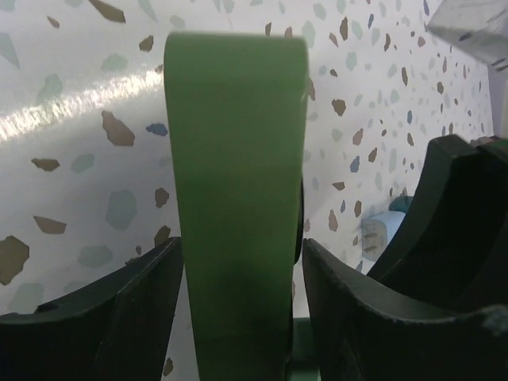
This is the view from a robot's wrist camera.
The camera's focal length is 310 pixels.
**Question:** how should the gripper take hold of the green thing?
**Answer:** close the fingers gently on its two long sides and keep it straight while lifting.

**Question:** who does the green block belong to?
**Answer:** i can't tell who owns it just from the photo.

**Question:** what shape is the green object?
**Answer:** it's a long, straight rectangular block with slightly rounded corners.

